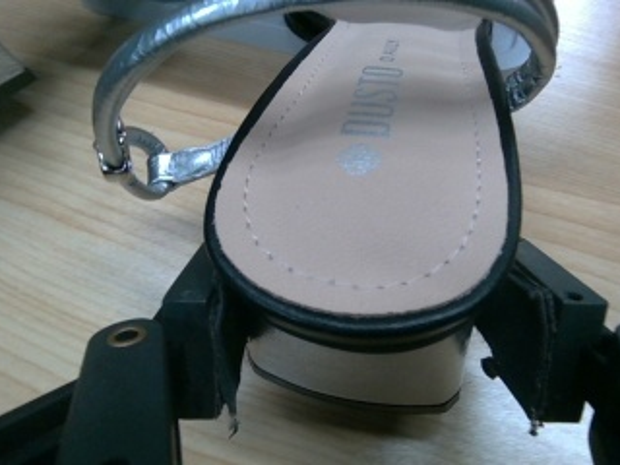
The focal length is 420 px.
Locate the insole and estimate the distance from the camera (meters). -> [382, 163], 0.074 metres
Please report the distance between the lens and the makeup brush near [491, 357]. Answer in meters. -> There isn't a makeup brush in this view.
